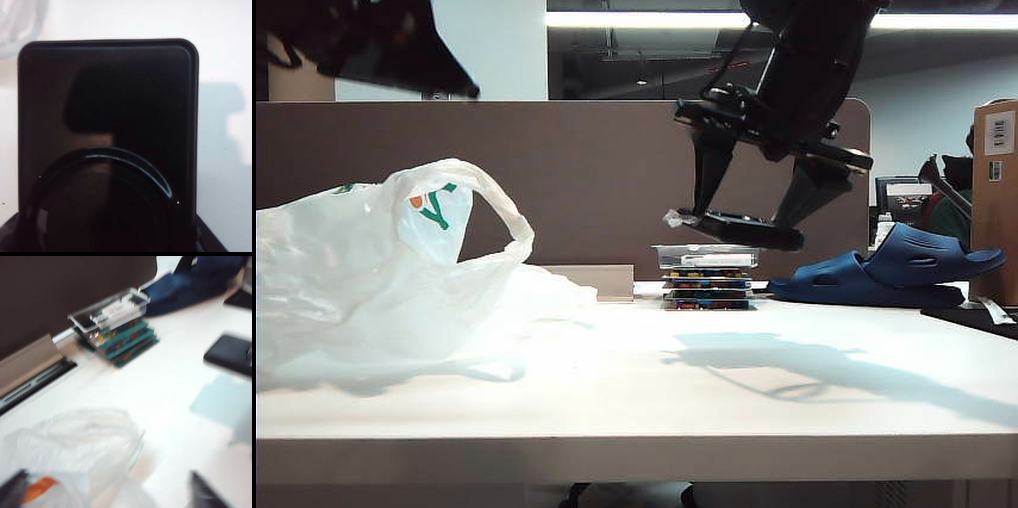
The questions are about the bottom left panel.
Prompt: Quick check: how far is the spot at pixel (207, 413) from the bag at (79, 450), in cm? Return JSON.
Response: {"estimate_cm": 21.0}

Prompt: Distance of the bag at (79, 450) from the lens, in cm? Return JSON.
Response: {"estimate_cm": 36.2}

Prompt: Tell me the distance from the viewpoint to the spot at pixel (248, 408). (Unit: cm) Return JSON.
Response: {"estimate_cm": 37.4}

Prompt: what is distance of the spot at pixel (176, 426) to the camera
(Unit: cm) Return JSON.
Response: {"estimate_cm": 37.7}

Prompt: Depth estimate for the spot at pixel (207, 413), please. (Unit: cm) Return JSON.
Response: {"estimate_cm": 38.4}

Prompt: depth from camera for the spot at pixel (43, 489)
(Unit: cm) Return JSON.
Response: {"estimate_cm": 18.2}

